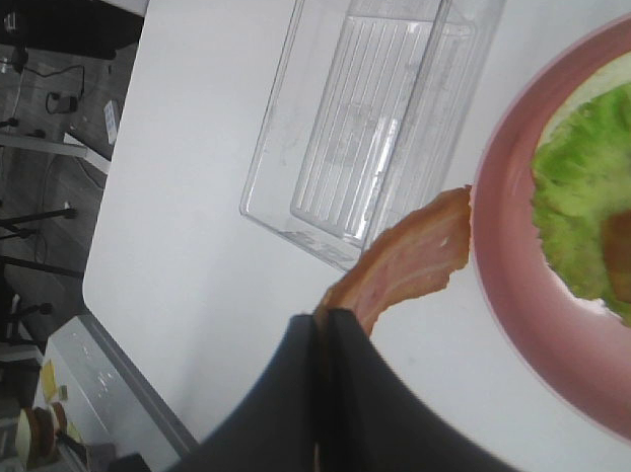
Operator: Compare the depth of the point at 331,311 and the point at 42,100; which is closer to the camera?
Robot: the point at 331,311
Operator: Compare the depth of the point at 421,14 and the point at 271,450; which is closer to the camera?
Robot: the point at 271,450
Operator: Compare the depth of the point at 605,360 and the point at 306,165; which is closer to the camera?
Robot: the point at 605,360
Operator: depth of the point at 550,121
Report lengths in inches.
Robot: 10.9 inches
Operator: In the actual world, the point at 271,450 is how far from the point at 306,165, in inches?
Robot: 14.6 inches
Operator: How much is the distance from the point at 42,100 to the point at 421,14, in inches?
Robot: 131.2 inches
